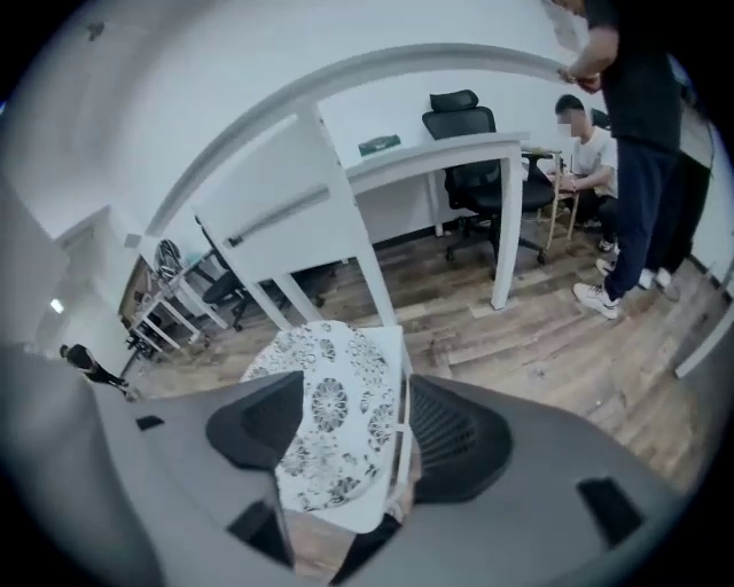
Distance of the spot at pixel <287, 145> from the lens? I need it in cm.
19.2 cm
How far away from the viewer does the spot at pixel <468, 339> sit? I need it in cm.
69.3 cm
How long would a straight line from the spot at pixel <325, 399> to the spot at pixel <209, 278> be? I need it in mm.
1945 mm
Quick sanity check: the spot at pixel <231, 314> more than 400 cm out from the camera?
No
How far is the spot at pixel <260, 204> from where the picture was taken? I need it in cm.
26.3 cm
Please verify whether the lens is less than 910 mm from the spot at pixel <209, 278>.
No
